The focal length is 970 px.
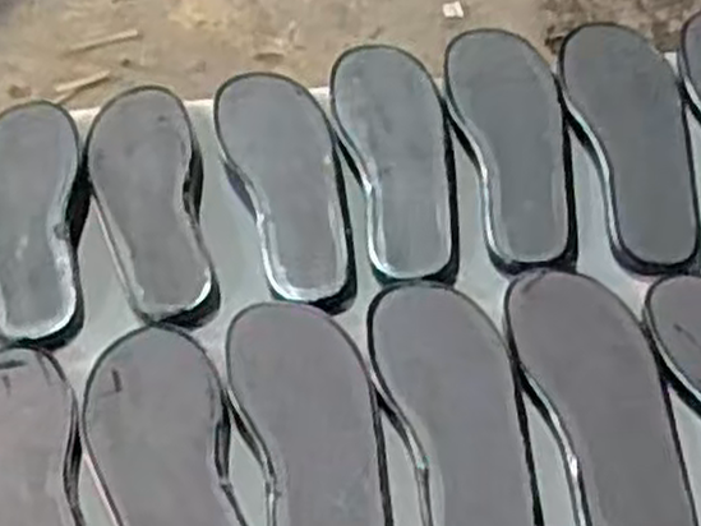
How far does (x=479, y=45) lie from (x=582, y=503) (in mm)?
433

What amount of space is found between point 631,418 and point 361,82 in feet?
1.25

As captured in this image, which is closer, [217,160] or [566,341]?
[566,341]

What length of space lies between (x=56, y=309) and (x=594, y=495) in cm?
42.6

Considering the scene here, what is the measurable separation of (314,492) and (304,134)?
32.2cm

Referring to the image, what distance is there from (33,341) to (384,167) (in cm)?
32.0

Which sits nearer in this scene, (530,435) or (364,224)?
(530,435)

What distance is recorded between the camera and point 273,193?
0.80 m

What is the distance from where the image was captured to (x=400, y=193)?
0.82 metres

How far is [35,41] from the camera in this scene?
3.462 feet

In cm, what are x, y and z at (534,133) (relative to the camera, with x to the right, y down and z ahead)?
(15.7, -11.1, 83.7)

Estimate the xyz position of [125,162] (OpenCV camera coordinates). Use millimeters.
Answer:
(-196, -88, 846)

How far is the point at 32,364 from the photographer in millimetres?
727

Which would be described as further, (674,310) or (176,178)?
(176,178)

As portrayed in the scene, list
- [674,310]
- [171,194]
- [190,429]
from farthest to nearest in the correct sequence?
[171,194]
[674,310]
[190,429]

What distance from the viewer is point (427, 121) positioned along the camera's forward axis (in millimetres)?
846

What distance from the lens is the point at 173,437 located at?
666 millimetres

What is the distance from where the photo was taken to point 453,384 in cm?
67.7

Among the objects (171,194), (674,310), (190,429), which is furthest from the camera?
(171,194)

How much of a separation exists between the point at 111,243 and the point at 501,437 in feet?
1.20

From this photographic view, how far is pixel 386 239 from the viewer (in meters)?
0.80

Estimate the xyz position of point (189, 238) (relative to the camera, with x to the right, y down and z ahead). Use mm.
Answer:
(-133, -21, 802)

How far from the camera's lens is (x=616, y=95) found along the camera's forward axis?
83.8 cm
